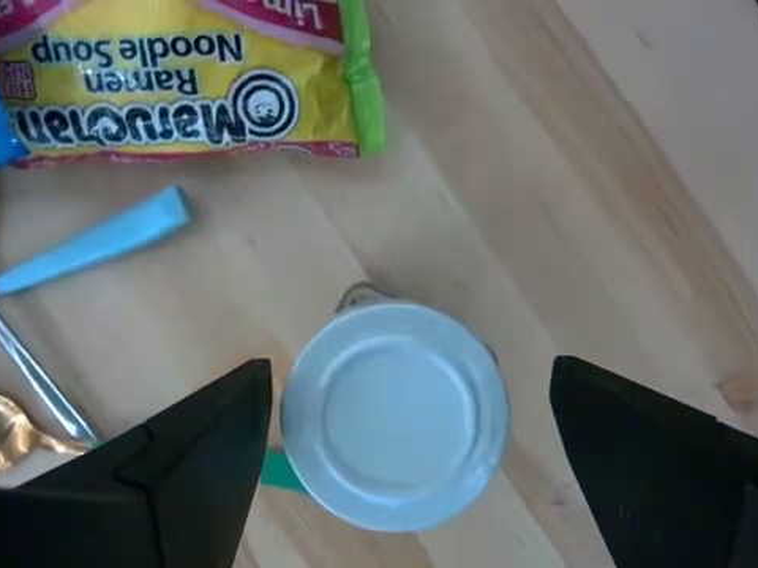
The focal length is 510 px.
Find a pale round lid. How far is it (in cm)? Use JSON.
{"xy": [395, 407], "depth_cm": 9.7}
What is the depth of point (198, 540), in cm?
7.2
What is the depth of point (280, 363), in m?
0.204
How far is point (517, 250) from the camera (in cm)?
20.2
